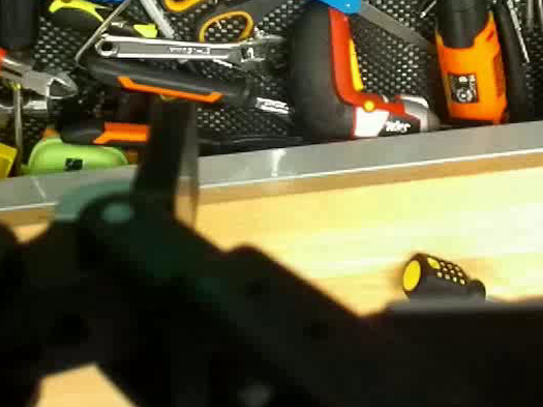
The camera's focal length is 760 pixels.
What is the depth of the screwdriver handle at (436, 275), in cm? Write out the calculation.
Physical size: about 5.6 cm
Opposite edges: (401, 275), (471, 276)
Size in the image = sqrt((471 - 401)^2 + (276 - 275)^2) = 70 px
Distance from the camera = focal length * physical size / size in the image = 760 * 5.6 / 70 = 60.8 cm
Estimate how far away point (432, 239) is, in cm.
59.5
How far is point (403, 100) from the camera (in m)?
0.641
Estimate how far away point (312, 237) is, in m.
0.591
